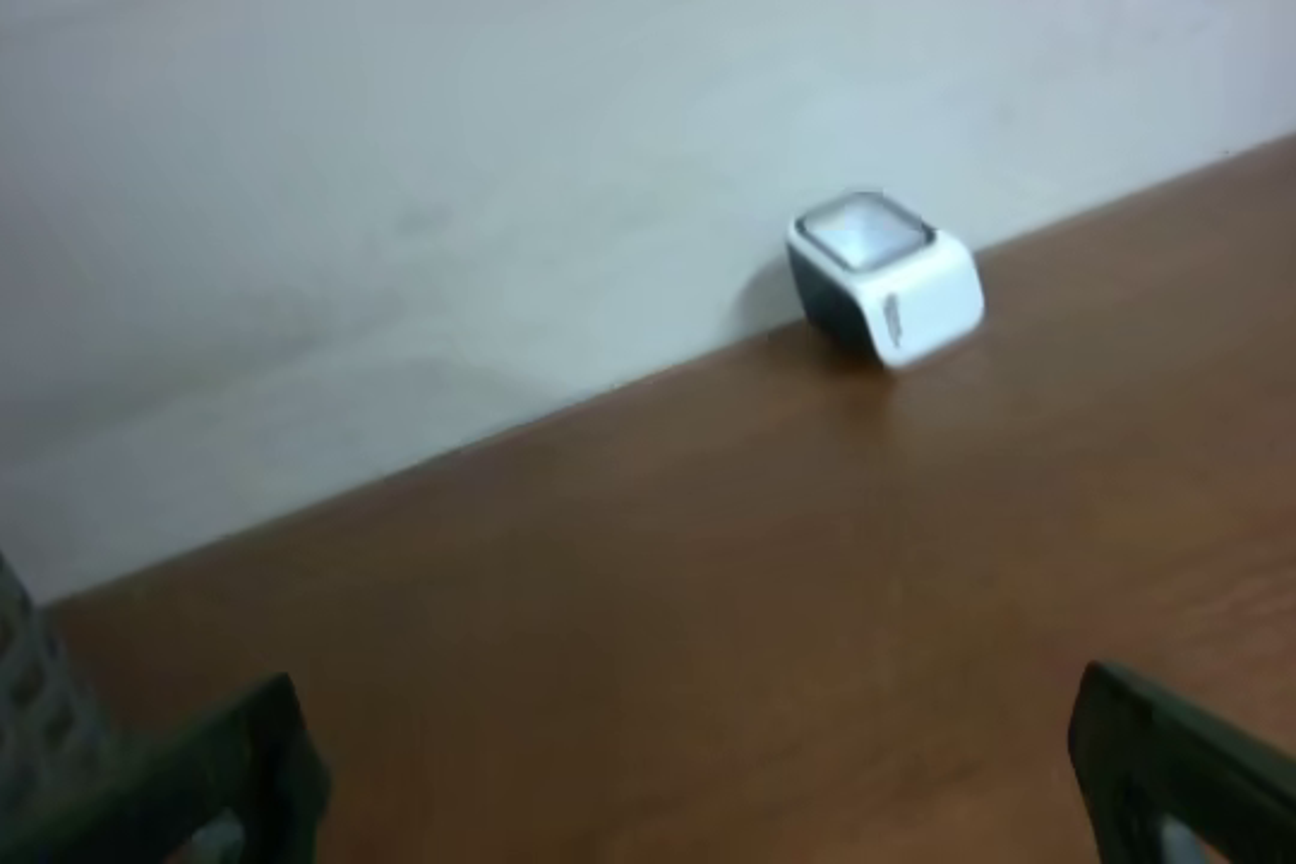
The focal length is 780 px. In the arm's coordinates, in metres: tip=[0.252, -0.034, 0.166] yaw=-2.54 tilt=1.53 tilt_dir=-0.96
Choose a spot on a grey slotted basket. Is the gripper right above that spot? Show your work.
Grey slotted basket: pixel (15, 730)
Going straight down, the gripper lands: below the image
Gap right in the image ≈ -0.302 m
Gap up in the image ≈ 0.140 m
Image right, in the arm's axes = (cos(yaw), sin(yaw)) = (cos(-2.54), sin(-2.54)) = (-0.824, -0.566)
Image up, in the arm's axes = (-sin(yaw), cos(yaw)) = (0.566, -0.824)
Move = gap right * image right + gap up * image up = -0.302 * (-0.824, -0.566) + 0.140 * (0.566, -0.824) = (0.328, 0.056) m
Target = tip + move = (0.252, -0.034) + (0.328, 0.056) = (0.580, 0.022) m
Distance to move = sqrt(0.328^2 + 0.056^2) = 0.333 m
Lined up (within 0.02 m)? 0.333 >= 0.02, so no
